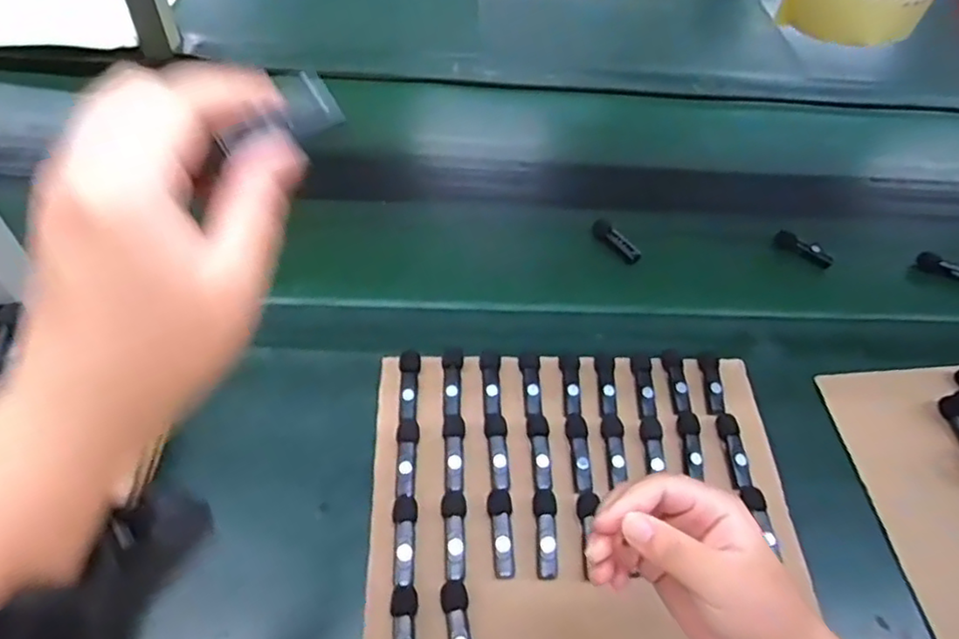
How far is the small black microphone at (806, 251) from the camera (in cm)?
75.0
